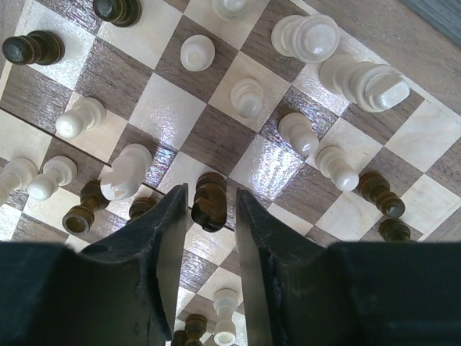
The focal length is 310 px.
Give me the depth of the dark pawn at pixel (41, 48). Give it in centimetres. Return JSON.
=> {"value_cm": 12.9}
Where does the dark pawn at pixel (41, 48) sit, left or right, with respect to the gripper? Return JSON.
=> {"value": "left"}
